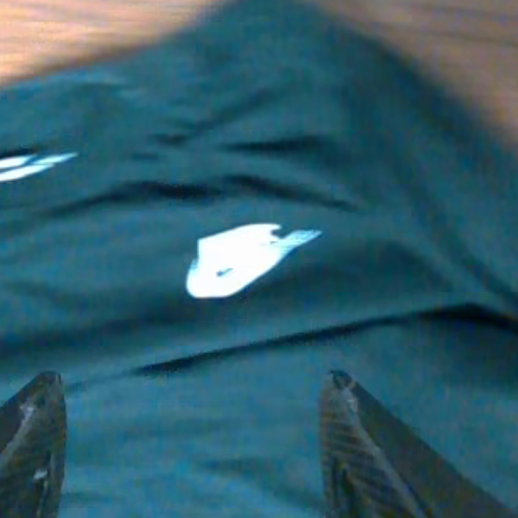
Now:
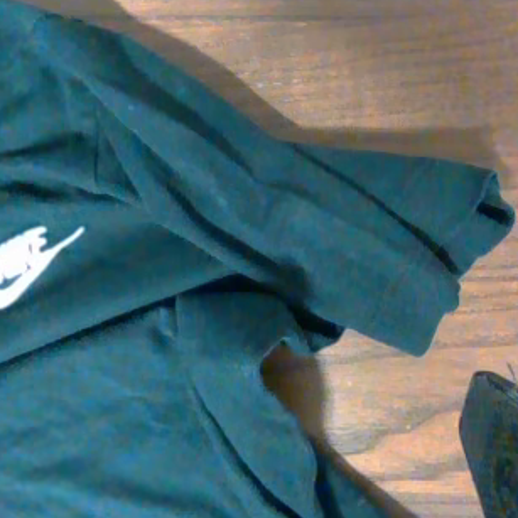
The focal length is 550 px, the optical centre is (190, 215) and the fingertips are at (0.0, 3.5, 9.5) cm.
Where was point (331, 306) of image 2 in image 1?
out of view
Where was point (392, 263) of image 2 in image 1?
out of view
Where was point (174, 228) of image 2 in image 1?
[416, 246]
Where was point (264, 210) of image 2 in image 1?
out of view
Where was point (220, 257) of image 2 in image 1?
[462, 284]
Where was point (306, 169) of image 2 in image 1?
out of view
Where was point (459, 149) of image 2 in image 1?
out of view
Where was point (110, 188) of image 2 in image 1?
[350, 195]
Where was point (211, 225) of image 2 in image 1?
[462, 250]
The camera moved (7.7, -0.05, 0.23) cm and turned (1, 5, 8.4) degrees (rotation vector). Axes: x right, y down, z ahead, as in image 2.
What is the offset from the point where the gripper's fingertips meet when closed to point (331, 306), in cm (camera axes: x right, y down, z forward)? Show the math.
Match in image 1: out of view, so can't triangulate
Depth by eye ~ 20.7 cm
Right of the camera = (x - centre x) * depth / focal length = (331 - 190) * 20.7 / 550 = 5.3 cm
Down from the camera = (y - centre y) * depth / focal length = (306 - 215) * 20.7 / 550 = 3.4 cm
Offset = (right, down, depth) - fingertips = (5.3, 3.4, 20.7) - (0.0, 3.5, 9.5) = (5.3, -0.1, 11.2) cm
Is that point where the fingertips would close? no
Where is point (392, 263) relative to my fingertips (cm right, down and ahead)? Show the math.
Match in image 1: out of view, so can't triangulate
Depth by eye ~ 20.1 cm
Right of the camera = (x - centre x) * depth / focal length = (392 - 190) * 20.1 / 550 = 7.4 cm
Down from the camera = (y - centre y) * depth / focal length = (263 - 215) * 20.1 / 550 = 1.8 cm
Offset = (right, down, depth) - fingertips = (7.4, 1.8, 20.1) - (0.0, 3.5, 9.5) = (7.4, -1.7, 10.6) cm
Is that point where the fingertips would close? no
